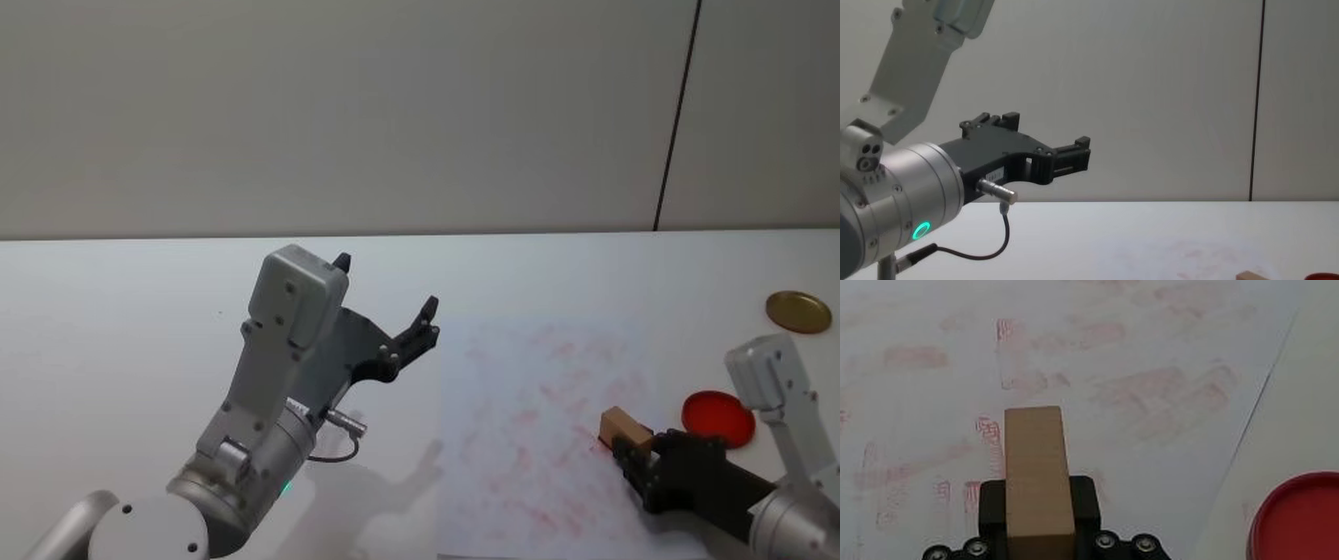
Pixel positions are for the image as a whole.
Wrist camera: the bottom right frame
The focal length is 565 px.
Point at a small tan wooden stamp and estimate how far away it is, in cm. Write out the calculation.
Location: (1035, 459)
Endpoints: (1007, 498), (1070, 496)
Size in the image = √((1070 − 1007)² + (498 − 496)²) = 63 px
Physical size ≈ 1.8 cm
Distance = focal length × physical size / size in the image = 565 × 1.8 / 63 = 16.1 cm
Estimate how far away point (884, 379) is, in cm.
23.8
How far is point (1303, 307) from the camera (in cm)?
26.5
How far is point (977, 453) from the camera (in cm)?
21.1
